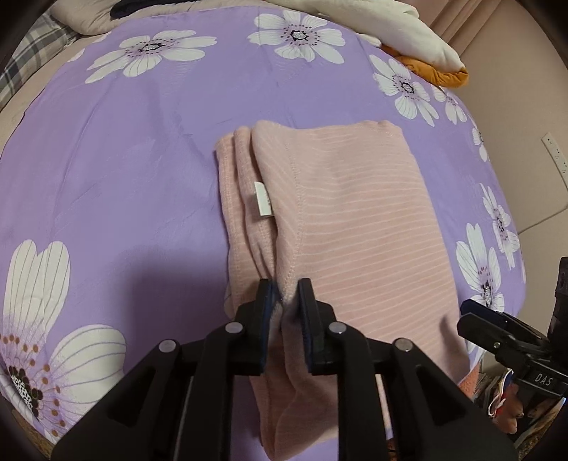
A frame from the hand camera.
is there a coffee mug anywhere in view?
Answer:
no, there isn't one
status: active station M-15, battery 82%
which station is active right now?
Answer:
M-15
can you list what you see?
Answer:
folded pink cloth, flowered purple sheet, black gripper fingers, bundled bedding, wall outlet, part of a hand
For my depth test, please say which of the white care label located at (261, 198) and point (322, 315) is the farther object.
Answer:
white care label located at (261, 198)
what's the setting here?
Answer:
it's a bed or similar padded surface covered with a purple sheet with big white flowers.
